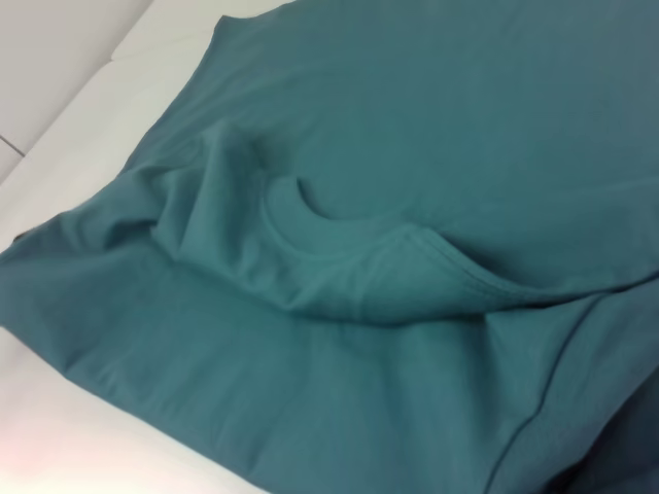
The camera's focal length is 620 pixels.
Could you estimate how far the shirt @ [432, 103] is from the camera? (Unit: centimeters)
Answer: 38.7 cm
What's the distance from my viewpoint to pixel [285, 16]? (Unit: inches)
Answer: 24.2 in
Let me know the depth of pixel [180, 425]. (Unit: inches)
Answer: 12.8 in
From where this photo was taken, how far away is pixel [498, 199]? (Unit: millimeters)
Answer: 304 mm
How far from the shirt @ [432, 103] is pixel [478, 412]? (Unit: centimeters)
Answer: 21.5 cm
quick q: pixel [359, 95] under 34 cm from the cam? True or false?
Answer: false
